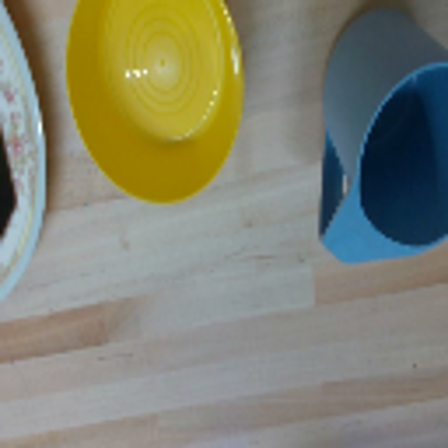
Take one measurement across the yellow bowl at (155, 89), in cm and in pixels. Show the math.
Actual size ≈ 12.3 cm
Edge pixels: (71, 101), (239, 101)
Size in the image = 239 − 71 = 168 px
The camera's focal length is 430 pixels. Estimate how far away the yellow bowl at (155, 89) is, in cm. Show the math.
Depth = focal length × actual size / size in the image = 430 × 12.3 / 168 = 31.5 cm
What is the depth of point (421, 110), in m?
0.33
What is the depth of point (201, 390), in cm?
43.3
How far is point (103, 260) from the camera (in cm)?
38.6
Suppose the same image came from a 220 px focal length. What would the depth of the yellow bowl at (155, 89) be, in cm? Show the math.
Depth = focal length × actual size / size in the image = 220 × 12.3 / 168 = 16.1 cm
